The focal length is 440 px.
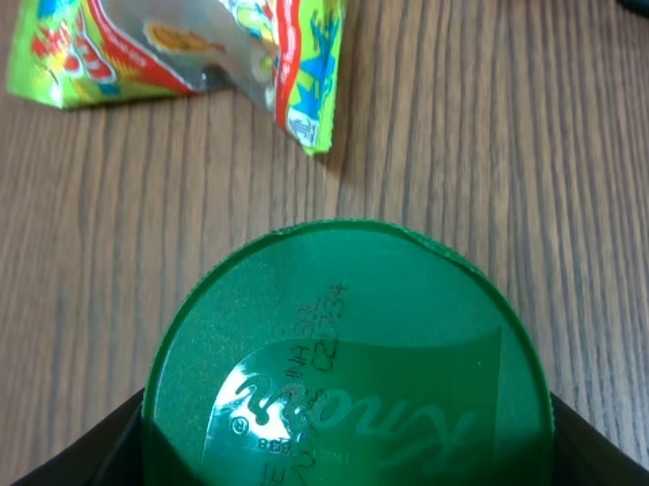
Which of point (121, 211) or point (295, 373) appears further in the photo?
point (121, 211)

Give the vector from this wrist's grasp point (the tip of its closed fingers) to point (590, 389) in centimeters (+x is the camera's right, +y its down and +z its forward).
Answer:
(8.9, 1.6, 5.1)

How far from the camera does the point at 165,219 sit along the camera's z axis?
0.635 feet

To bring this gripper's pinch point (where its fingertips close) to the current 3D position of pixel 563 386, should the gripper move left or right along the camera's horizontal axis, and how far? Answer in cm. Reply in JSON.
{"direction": "right", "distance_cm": 8.1}

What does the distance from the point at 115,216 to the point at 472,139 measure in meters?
0.158

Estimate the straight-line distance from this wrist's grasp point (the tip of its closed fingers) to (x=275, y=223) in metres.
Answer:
0.099

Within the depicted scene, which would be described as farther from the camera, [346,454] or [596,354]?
[596,354]

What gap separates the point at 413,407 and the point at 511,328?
0.021 metres

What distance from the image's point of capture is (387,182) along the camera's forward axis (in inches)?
6.94

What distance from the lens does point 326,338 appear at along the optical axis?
0.242ft

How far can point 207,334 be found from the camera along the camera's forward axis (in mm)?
76

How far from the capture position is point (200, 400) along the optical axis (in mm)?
74

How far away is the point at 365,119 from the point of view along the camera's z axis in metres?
0.184

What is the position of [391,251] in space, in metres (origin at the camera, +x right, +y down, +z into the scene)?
(0.012, 0.001, 0.076)

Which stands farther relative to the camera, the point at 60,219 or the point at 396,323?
the point at 60,219

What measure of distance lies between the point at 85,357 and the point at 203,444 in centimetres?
14.1

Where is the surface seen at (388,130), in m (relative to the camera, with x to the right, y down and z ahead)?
(0.027, -0.047, 0.181)

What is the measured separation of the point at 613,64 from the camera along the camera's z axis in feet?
0.549

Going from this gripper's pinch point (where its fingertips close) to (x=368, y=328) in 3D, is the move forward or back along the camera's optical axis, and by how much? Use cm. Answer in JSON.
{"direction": "back", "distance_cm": 2.2}

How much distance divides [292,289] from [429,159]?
0.117 m

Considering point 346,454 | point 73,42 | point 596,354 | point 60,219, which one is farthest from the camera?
point 60,219

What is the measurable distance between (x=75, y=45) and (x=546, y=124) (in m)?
0.192

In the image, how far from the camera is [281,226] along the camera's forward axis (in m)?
0.182

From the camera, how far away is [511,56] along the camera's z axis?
0.579 feet

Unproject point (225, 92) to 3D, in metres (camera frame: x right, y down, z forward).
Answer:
(-0.045, -0.069, 0.201)

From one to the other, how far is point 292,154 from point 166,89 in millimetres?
62

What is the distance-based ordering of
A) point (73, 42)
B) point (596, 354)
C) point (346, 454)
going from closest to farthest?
point (346, 454) < point (596, 354) < point (73, 42)
